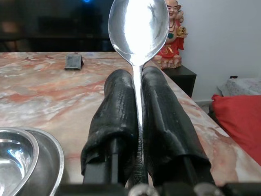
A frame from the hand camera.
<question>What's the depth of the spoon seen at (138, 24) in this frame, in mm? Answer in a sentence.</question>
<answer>Along the camera's viewing axis, the spoon seen at (138, 24) is 112 mm out.</answer>
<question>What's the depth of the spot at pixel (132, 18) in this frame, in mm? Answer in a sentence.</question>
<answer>Along the camera's viewing axis, the spot at pixel (132, 18) is 113 mm out.</answer>
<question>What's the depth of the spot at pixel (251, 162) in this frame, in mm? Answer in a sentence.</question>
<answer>Along the camera's viewing axis, the spot at pixel (251, 162) is 243 mm out.</answer>
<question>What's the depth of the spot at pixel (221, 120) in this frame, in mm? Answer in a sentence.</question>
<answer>Along the camera's viewing axis, the spot at pixel (221, 120) is 660 mm out.</answer>
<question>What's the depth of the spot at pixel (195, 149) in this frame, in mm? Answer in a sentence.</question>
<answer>Along the camera's viewing axis, the spot at pixel (195, 149) is 68 mm out.</answer>
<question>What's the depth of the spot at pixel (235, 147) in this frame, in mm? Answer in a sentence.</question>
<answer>Along the camera's viewing axis, the spot at pixel (235, 147) is 270 mm out.</answer>
